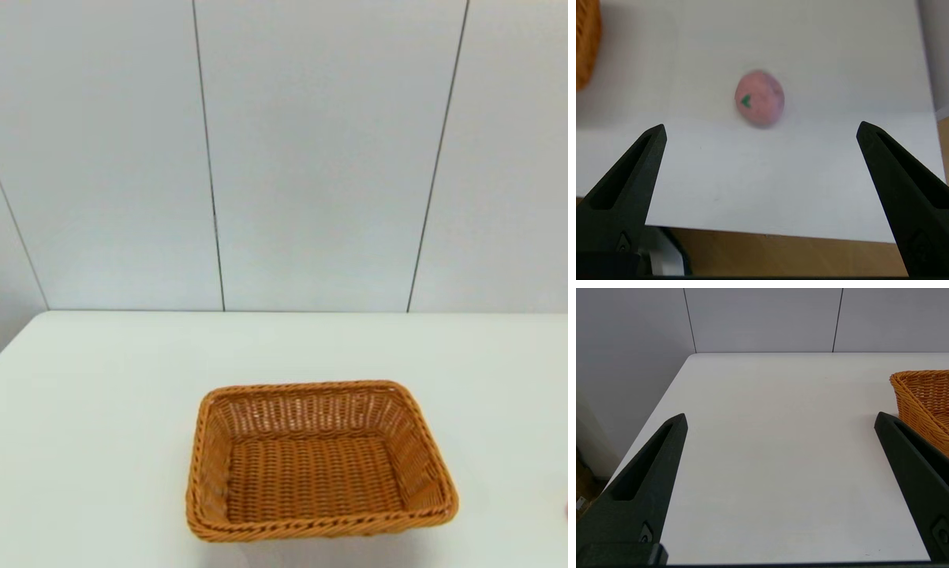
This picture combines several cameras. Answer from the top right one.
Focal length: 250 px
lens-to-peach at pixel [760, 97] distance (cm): 33.3
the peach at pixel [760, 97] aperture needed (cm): 7.9
